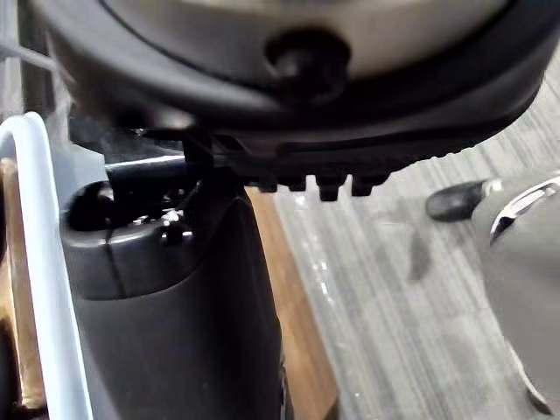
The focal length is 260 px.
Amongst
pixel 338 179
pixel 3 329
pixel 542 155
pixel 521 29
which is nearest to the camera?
pixel 521 29

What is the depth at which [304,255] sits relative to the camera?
703 millimetres

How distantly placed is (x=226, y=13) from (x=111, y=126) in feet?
0.116

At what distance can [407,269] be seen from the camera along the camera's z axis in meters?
0.596

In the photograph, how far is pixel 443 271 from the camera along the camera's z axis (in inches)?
22.32

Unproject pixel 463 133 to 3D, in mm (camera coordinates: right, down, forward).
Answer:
(43, -19, 63)

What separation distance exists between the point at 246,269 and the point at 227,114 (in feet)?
0.124

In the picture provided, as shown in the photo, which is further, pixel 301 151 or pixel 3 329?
pixel 3 329

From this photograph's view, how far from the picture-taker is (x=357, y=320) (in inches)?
25.86

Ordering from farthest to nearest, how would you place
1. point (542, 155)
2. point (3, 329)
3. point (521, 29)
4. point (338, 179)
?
1. point (542, 155)
2. point (3, 329)
3. point (338, 179)
4. point (521, 29)

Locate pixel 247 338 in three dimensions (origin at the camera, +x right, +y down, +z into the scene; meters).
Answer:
(-0.010, 0.031, 0.067)

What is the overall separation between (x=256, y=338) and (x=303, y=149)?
2.00 inches

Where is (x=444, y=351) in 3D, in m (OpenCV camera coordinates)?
(0.353, 0.302, 0.579)

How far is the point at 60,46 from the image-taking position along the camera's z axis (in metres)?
0.049

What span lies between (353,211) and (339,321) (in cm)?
28.6

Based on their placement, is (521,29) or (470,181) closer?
(521,29)

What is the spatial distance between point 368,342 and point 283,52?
0.724 metres

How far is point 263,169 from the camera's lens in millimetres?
73

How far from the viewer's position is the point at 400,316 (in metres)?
0.612

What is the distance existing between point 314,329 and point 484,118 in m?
0.732

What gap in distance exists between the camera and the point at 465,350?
1.843ft

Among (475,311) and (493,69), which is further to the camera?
(475,311)

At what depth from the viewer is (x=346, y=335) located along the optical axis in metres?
0.672
